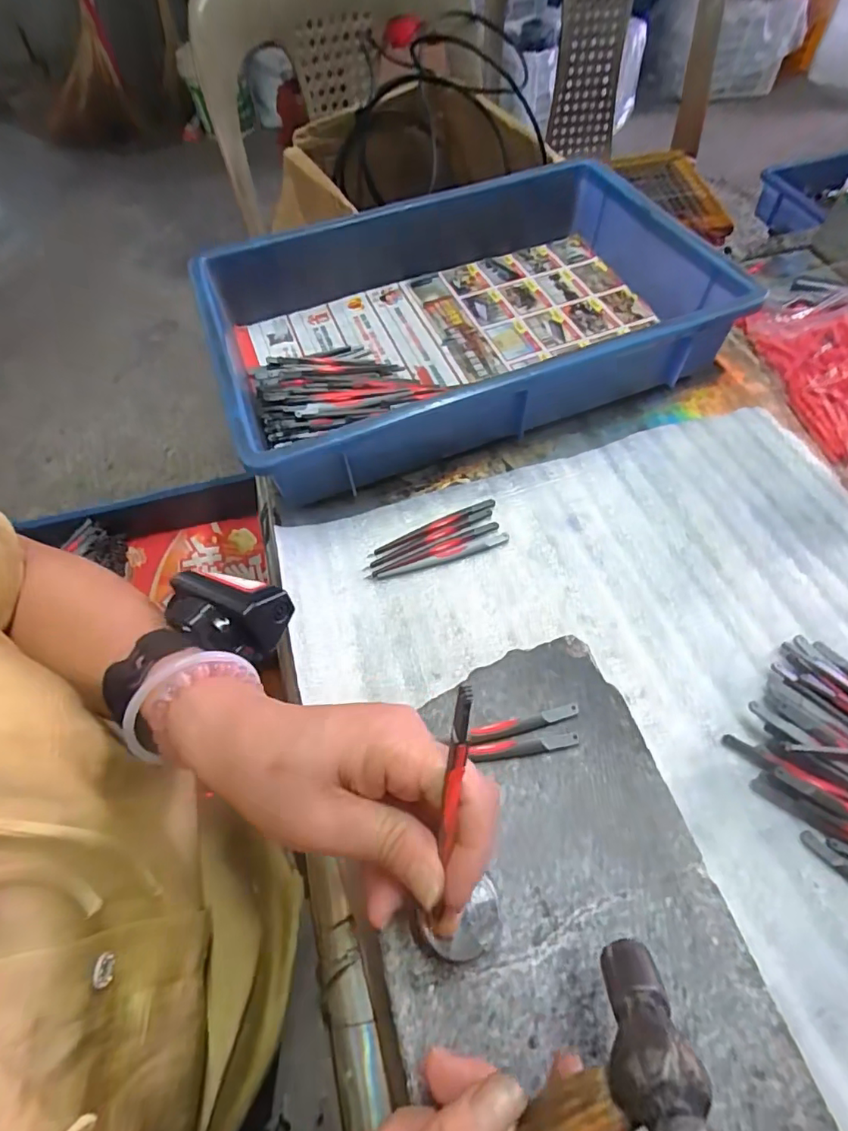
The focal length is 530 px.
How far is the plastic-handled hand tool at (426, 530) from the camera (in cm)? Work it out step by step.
Opposite edges: (375, 557), (495, 504)
Real size across the view ~ 10.2 cm
Size in the image = sqrt((495 - 375)**2 + (557 - 504)**2) = 131 px
Depth = focal length * real size / size in the image = 530 * 10.2 / 131 = 41.3 cm
